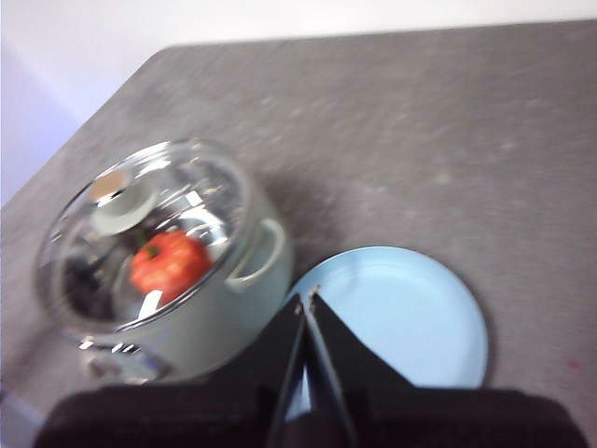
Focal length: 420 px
Q1. If the gripper must avoid moving toward the orange pumpkin at x=167, y=263, should it shift left or right in the camera image?
A1. Right

Q2. If you read the photo like a line of Hebrew text, does the plate at x=410, y=308 come after or before the middle?
A2. Before

